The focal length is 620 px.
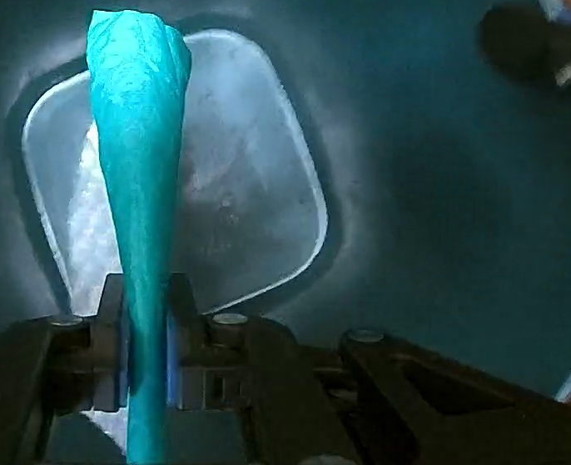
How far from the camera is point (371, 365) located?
3.54 inches

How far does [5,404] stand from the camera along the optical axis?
0.07 m

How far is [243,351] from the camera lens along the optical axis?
0.10m

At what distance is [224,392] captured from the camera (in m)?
0.10

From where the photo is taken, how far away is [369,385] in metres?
0.09

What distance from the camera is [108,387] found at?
0.315 feet

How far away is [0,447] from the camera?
62 mm

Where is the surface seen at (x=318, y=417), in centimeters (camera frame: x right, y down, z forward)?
(0.5, 2.3, 7.5)

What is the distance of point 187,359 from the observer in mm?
99

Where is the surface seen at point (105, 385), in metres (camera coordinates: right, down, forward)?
(-0.028, 0.025, 0.095)

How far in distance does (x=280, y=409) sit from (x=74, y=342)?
0.04m

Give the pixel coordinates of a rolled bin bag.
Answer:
(141, 161)
